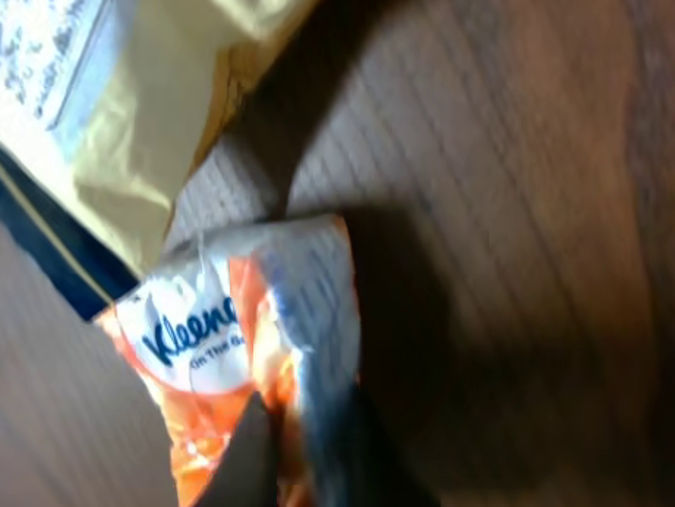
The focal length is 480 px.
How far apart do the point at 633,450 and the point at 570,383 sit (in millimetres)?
16

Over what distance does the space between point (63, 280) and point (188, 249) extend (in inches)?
0.89

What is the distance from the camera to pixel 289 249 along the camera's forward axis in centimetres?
8.1

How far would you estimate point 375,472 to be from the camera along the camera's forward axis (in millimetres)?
64

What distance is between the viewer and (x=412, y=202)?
0.293 ft

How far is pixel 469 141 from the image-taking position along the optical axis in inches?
3.25

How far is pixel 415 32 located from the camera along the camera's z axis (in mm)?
80

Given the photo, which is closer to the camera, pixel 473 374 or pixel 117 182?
pixel 117 182

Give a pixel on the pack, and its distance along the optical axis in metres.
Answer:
(215, 352), 0.089 metres

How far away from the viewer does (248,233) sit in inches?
3.42

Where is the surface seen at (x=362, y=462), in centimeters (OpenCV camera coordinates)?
(0.3, 2.9, 6.7)

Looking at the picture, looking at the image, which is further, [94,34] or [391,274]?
[391,274]

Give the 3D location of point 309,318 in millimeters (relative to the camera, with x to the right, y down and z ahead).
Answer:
(-5, 10, 76)

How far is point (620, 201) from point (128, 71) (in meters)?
0.076

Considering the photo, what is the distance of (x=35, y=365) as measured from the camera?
0.497 feet

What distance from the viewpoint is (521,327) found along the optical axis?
0.294 feet

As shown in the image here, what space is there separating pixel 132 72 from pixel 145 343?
0.177ft

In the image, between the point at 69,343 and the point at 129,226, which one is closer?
the point at 129,226
